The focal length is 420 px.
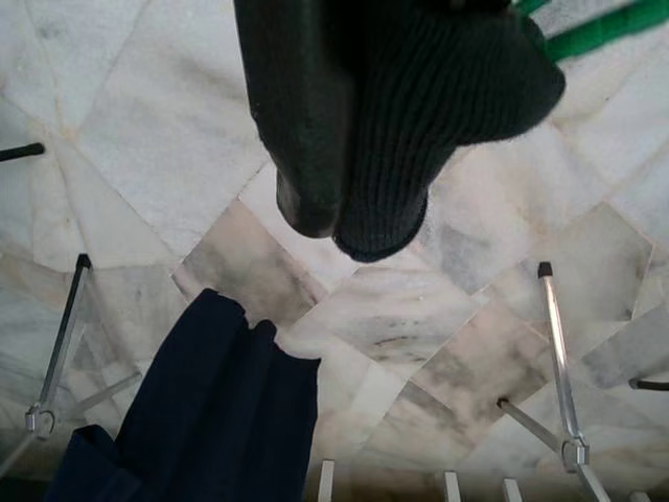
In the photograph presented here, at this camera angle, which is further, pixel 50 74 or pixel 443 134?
pixel 50 74

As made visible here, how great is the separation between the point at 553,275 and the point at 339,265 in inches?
18.05

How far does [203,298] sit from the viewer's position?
909mm

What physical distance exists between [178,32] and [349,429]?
3.605 ft

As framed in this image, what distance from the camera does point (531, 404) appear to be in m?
1.110

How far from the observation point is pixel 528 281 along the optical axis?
0.901 meters

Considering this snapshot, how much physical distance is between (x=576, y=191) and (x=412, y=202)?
2.796 feet

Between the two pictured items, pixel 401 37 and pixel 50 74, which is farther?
pixel 50 74

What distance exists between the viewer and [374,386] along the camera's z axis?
3.722 ft

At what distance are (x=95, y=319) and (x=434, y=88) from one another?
122.8cm

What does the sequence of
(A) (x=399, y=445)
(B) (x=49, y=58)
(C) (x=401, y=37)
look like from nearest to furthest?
(C) (x=401, y=37)
(B) (x=49, y=58)
(A) (x=399, y=445)

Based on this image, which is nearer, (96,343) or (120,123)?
(120,123)

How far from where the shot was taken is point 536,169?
30.54 inches

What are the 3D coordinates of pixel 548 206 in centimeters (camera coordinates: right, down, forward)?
(42.0, -10.3, 80.8)

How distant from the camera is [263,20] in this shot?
0.206 feet

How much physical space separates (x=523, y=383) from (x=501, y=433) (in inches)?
8.69

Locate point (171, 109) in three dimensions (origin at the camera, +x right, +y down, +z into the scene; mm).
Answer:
(-306, -284, 787)

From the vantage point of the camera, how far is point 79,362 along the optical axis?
3.930ft

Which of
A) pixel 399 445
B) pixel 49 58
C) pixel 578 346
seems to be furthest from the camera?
pixel 399 445

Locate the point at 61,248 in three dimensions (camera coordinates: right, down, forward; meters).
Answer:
(-0.642, -0.025, 0.977)

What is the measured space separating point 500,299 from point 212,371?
0.633m

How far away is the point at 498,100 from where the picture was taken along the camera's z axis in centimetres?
6.5

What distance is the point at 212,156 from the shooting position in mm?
826
